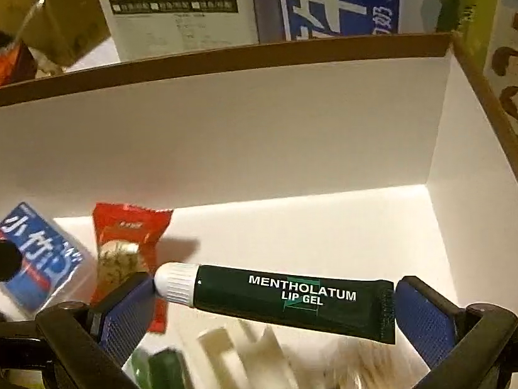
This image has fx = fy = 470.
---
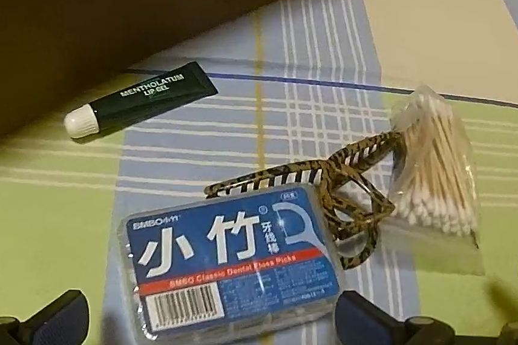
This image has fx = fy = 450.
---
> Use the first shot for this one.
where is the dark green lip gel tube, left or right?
right
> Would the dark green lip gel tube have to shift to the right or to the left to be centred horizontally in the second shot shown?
right
